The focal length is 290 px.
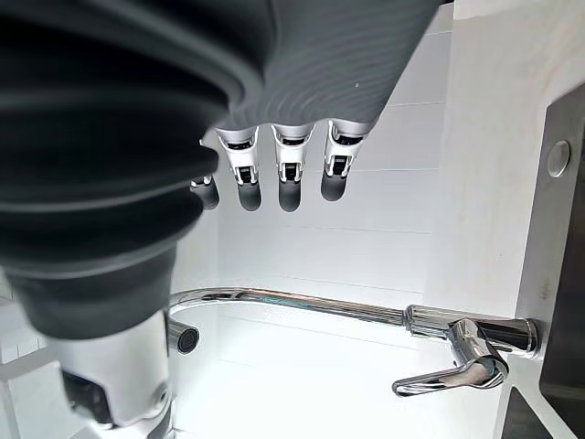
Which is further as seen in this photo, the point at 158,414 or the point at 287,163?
the point at 287,163

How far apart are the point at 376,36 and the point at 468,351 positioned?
335mm

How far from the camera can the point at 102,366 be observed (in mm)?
60

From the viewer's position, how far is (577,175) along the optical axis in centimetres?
27.2

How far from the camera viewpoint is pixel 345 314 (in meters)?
0.370

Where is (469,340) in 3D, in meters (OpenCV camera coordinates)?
(0.202, 0.114, 0.307)

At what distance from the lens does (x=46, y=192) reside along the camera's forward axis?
44mm

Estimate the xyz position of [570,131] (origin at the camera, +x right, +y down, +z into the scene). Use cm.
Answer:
(29.2, -10.2, 28.4)

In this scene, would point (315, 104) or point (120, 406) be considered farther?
point (315, 104)

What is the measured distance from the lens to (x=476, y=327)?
0.317 metres

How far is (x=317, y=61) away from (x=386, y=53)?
1.6 cm

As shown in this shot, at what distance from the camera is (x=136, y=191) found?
5.1 centimetres

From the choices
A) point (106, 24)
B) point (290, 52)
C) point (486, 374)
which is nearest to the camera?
point (106, 24)

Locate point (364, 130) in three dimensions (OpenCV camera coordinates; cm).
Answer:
(3.6, -4.3, 12.1)

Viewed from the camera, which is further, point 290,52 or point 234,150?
point 234,150

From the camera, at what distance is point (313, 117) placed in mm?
102

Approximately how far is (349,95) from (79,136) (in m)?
0.071

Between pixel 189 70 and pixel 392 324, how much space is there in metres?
0.369

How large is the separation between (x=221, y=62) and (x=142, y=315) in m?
0.053

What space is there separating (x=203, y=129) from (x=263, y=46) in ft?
0.068

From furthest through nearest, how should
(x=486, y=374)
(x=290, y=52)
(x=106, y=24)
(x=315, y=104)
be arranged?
(x=486, y=374), (x=315, y=104), (x=290, y=52), (x=106, y=24)

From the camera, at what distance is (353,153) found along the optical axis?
0.152 m

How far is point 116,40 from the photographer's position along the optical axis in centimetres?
4.3
